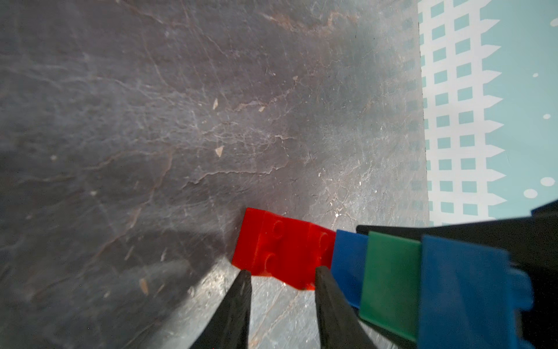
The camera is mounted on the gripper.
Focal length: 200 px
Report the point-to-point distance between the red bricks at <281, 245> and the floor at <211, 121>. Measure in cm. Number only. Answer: 7.5
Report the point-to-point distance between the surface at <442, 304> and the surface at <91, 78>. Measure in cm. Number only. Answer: 14.7
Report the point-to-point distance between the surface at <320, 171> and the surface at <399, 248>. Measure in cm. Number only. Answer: 10.3
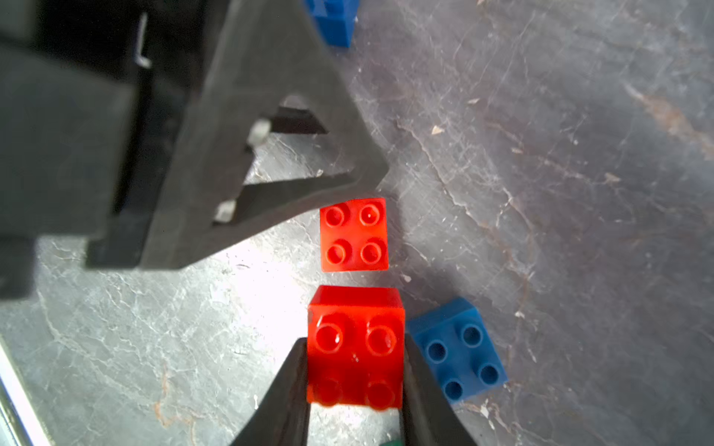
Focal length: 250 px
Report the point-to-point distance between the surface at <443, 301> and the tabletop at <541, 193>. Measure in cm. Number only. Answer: 7.2
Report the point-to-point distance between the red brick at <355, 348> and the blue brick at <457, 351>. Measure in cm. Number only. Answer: 5.6
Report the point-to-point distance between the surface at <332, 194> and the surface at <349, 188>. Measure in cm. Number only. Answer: 0.8
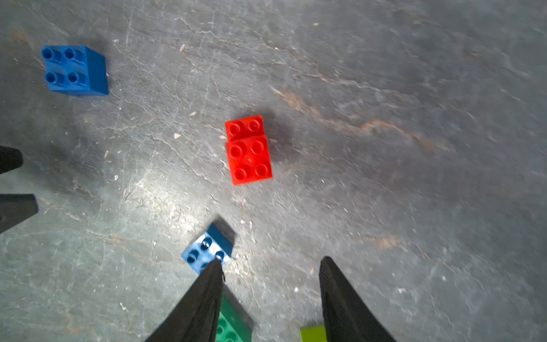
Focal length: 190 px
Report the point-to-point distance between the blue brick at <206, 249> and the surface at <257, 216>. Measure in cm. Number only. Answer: 5.3
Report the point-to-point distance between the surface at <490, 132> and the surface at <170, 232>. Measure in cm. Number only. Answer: 33.2
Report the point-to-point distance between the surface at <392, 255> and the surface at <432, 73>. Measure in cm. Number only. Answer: 17.3
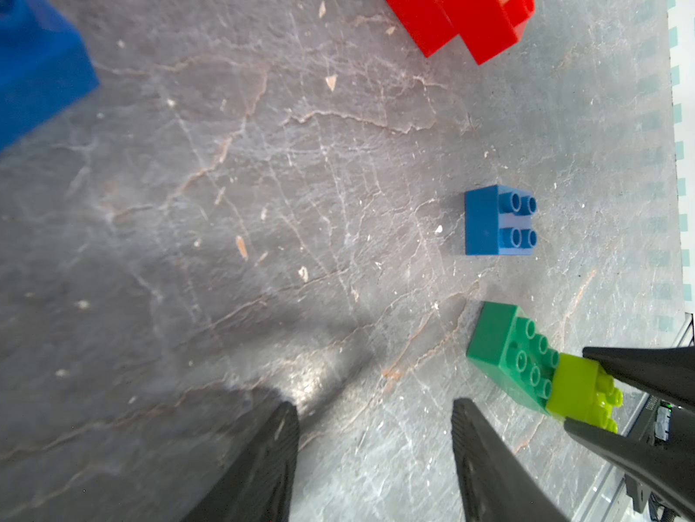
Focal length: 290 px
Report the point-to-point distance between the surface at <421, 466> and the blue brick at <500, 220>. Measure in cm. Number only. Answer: 11.4
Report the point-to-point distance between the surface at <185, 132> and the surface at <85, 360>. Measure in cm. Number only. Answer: 6.0
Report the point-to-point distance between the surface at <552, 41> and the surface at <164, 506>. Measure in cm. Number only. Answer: 32.1
